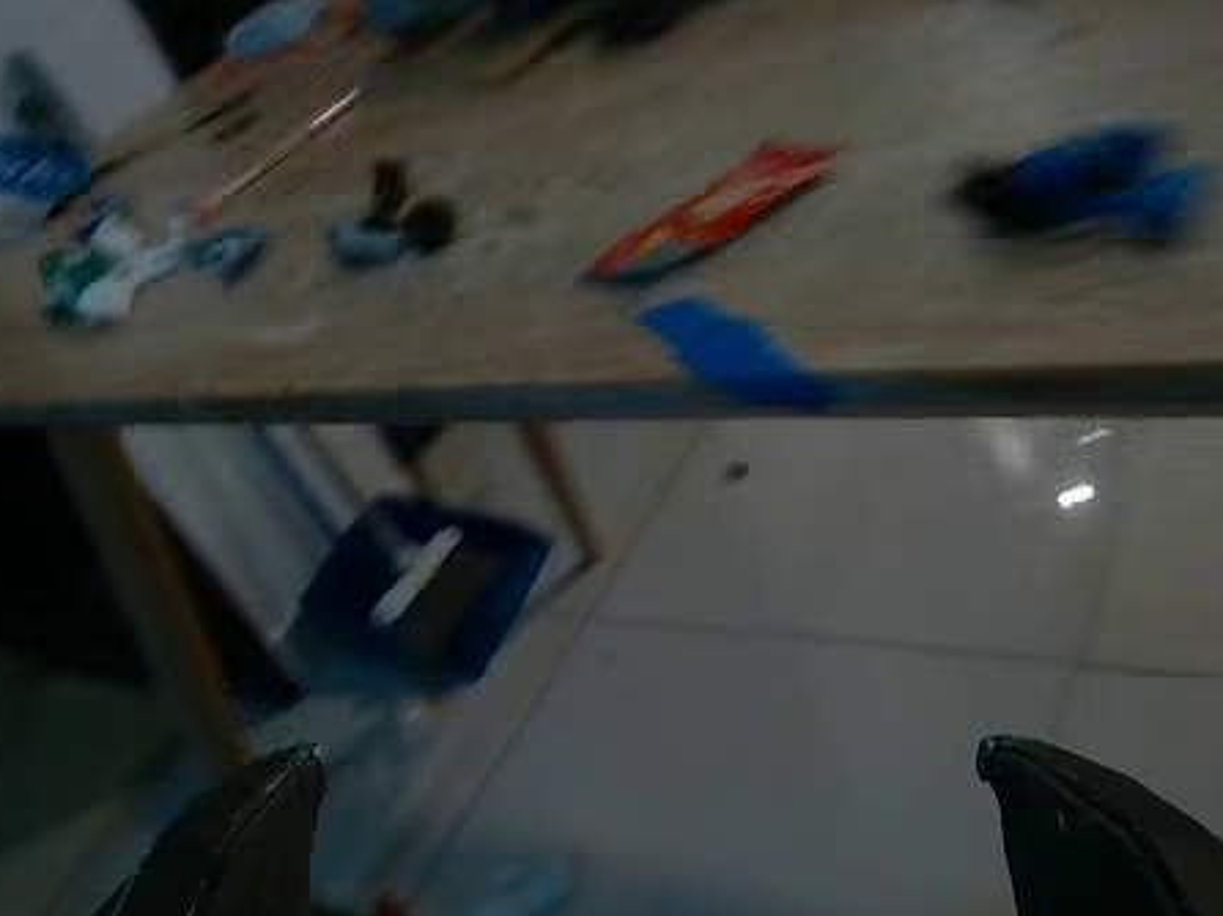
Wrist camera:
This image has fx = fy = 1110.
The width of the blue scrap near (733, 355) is 2.0 centimetres.
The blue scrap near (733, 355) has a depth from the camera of 28.2 centimetres.
